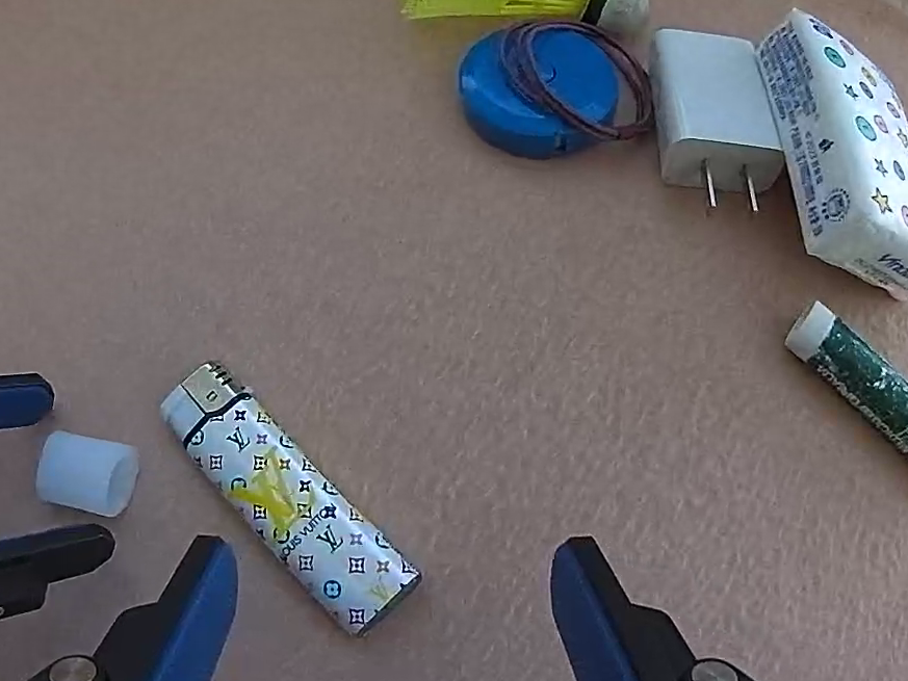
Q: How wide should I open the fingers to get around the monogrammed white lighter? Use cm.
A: 2.3 cm
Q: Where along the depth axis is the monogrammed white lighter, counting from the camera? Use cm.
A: 15.5 cm
